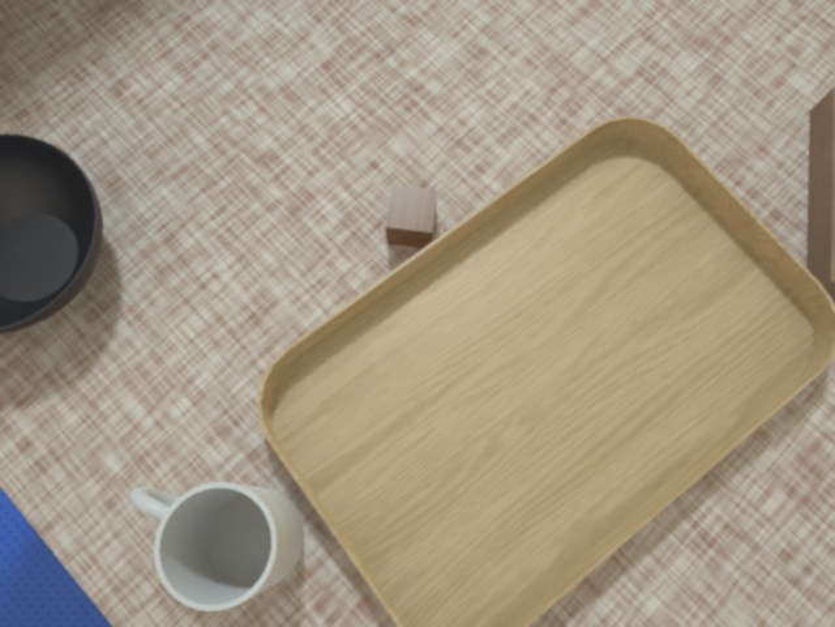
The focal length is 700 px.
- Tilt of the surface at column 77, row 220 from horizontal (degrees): 39
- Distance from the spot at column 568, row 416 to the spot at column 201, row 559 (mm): 269
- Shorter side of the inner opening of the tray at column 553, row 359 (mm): 236
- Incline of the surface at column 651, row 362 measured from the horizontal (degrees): 0
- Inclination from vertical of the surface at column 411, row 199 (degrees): 90
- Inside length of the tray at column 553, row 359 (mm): 373
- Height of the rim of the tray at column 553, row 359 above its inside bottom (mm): 30
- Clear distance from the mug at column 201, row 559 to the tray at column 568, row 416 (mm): 14
